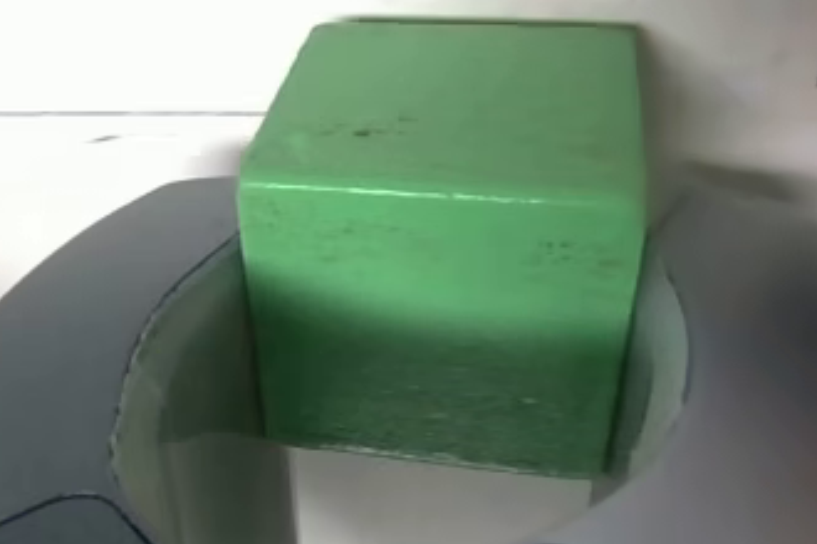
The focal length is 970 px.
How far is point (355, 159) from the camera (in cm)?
10.0
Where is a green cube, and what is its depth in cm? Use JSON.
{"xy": [441, 174], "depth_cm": 9.6}
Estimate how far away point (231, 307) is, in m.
0.104
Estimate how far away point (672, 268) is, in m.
0.089
